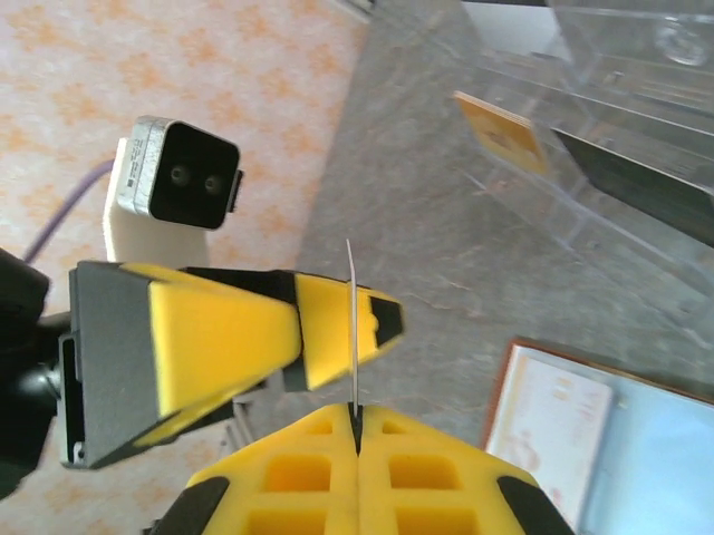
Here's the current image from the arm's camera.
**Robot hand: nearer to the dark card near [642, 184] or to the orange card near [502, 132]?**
the dark card

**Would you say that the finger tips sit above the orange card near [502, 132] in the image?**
no

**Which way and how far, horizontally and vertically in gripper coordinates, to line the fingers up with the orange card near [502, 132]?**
8.8 cm right; 2.8 cm up

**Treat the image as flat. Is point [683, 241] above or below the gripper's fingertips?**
above

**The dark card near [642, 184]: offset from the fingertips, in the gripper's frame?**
12.2 cm right; 2.1 cm up; 11.6 cm forward

